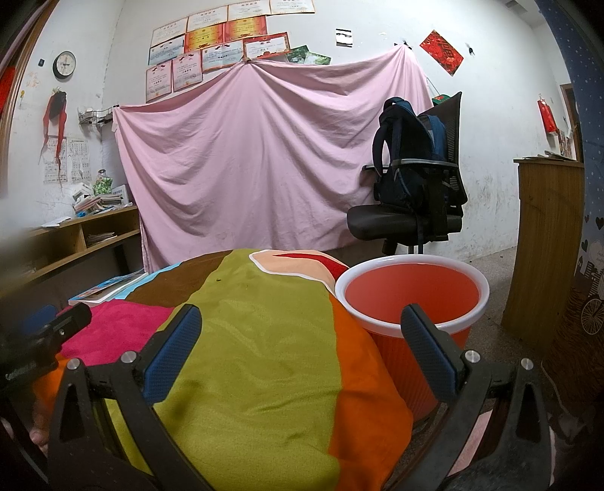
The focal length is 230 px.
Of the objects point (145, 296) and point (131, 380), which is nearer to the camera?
point (131, 380)

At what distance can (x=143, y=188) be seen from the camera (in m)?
1.060

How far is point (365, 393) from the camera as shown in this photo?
6.27 inches

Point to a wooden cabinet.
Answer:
(544, 246)

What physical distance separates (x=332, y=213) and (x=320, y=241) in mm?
162

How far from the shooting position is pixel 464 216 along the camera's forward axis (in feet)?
4.251

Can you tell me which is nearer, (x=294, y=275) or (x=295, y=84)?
(x=294, y=275)

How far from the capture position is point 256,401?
0.438 ft

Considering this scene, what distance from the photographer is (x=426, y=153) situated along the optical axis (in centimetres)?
66.0

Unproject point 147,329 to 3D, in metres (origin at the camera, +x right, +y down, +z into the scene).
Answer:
(-0.189, 0.111, 0.231)

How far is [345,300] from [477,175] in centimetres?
159.5

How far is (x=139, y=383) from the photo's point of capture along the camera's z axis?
2.16 inches

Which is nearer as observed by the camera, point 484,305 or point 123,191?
point 484,305

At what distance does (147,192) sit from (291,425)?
1327 millimetres

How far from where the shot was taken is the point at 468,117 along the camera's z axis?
1.131 m

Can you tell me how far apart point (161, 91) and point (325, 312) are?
1515mm

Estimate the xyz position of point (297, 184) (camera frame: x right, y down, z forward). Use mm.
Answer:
(-1, -290, 1180)

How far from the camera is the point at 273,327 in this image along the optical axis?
235 mm

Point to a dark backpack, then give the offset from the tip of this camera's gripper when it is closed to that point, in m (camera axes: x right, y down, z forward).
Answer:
[412, 181], offset (0.382, -0.233, 0.566)
